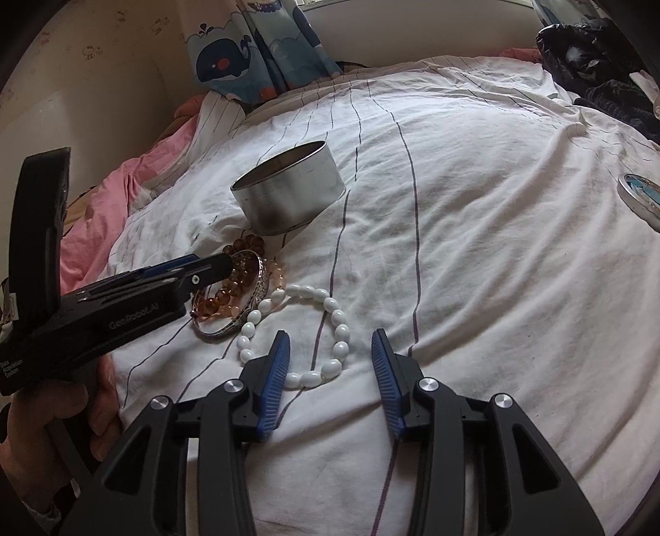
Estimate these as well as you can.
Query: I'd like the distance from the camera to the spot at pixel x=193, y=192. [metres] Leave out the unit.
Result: 0.355
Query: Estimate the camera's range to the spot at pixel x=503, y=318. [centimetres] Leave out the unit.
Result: 9.3
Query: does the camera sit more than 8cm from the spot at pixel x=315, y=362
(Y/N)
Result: Y
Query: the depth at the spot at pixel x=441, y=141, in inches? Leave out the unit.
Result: 8.4
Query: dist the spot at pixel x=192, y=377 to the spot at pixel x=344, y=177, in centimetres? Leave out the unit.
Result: 20.8
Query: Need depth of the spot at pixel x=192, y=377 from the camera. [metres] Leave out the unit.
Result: 0.114
